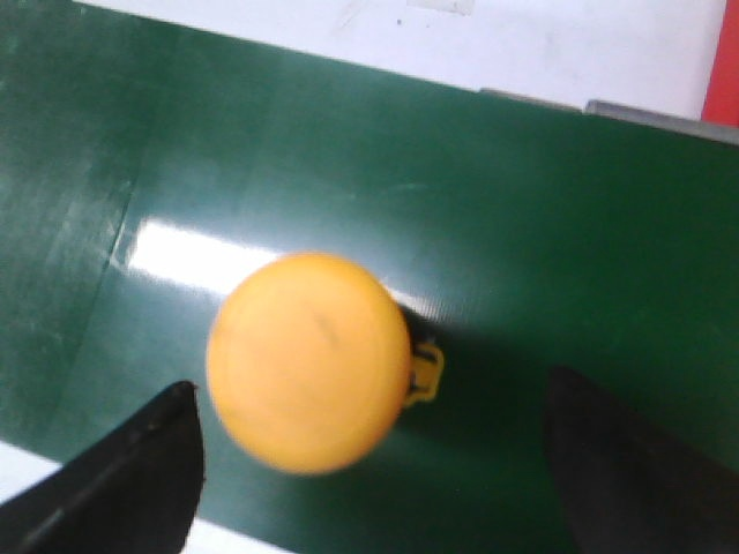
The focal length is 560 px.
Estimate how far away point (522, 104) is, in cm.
17.6
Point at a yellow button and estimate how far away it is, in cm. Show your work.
Position in the image: (308, 346)
Endpoints: (234, 438), (384, 288)
Apparent size = sqrt((384 - 234)^2 + (438 - 288)^2) = 212 px
Real size: about 4.0 cm
Distance from the camera = focal length * real size / apparent size = 560 * 4.0 / 212 = 10.6 cm
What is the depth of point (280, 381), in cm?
10.6
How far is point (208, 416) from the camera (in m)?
0.174
